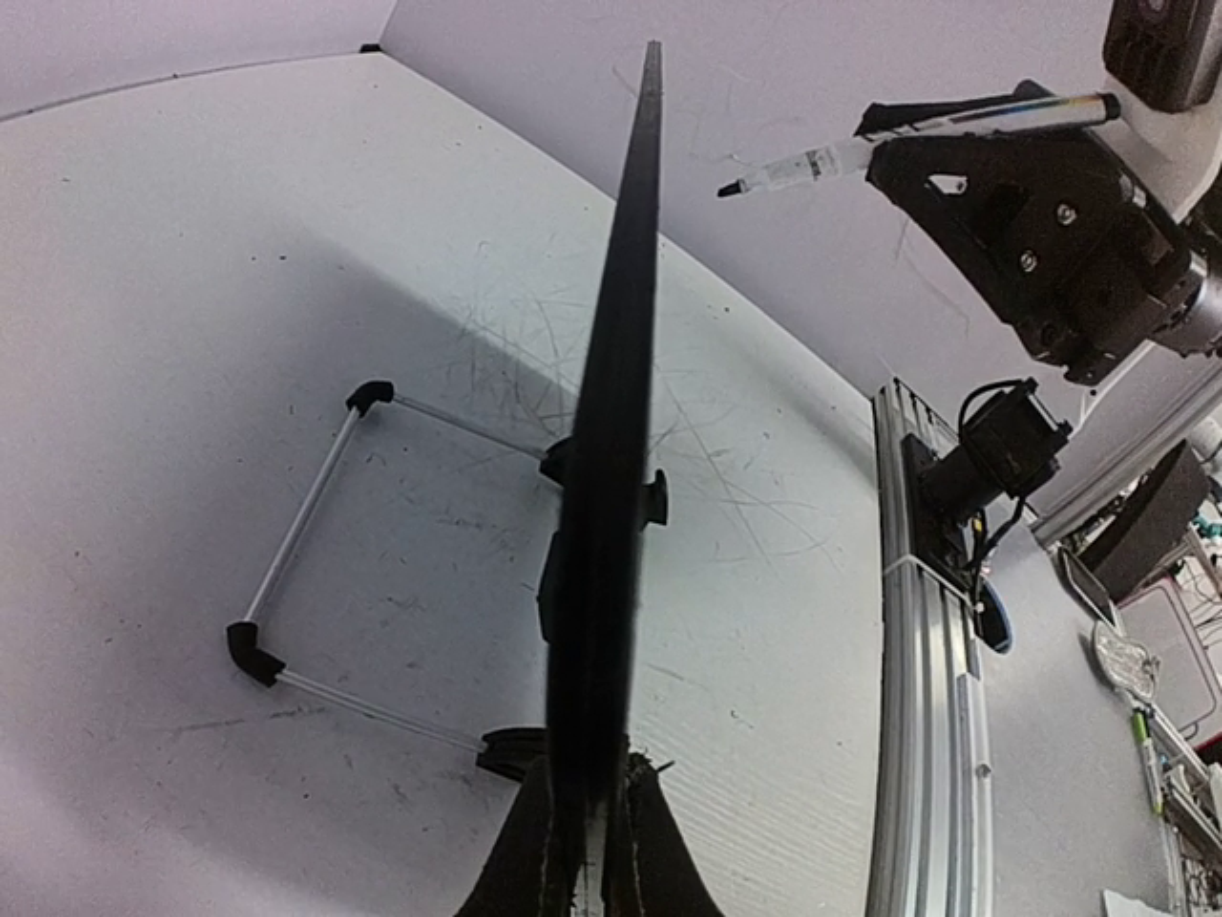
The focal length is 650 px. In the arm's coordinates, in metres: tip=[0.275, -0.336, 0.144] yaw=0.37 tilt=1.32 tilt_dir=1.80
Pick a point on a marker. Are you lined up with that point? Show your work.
Marker: pixel (1062, 113)
Spot straight below the gripper: (385, 880)
Offset right in the picture ≈ 0.082 m
Offset up in the picture ≈ 0.136 m
Picture right, in the arm's axes = (cos(yaw), sin(yaw)) = (cos(0.37), sin(0.37)) = (0.932, 0.362)
Picture up, in the arm's axes = (-sin(yaw), cos(yaw)) = (-0.362, 0.932)
Move = offset right × picture right + offset up × picture up = 0.082 × (0.932, 0.362) + 0.136 × (-0.362, 0.932) = (0.027, 0.156) m
Goal = tip + move = (0.275, -0.336) + (0.027, 0.156) = (0.302, -0.180) m
Length of the move = √(0.027² + 0.156²) = 0.158 m
Lined up (within 0.02 m)? 0.158 ≥ 0.02, so no
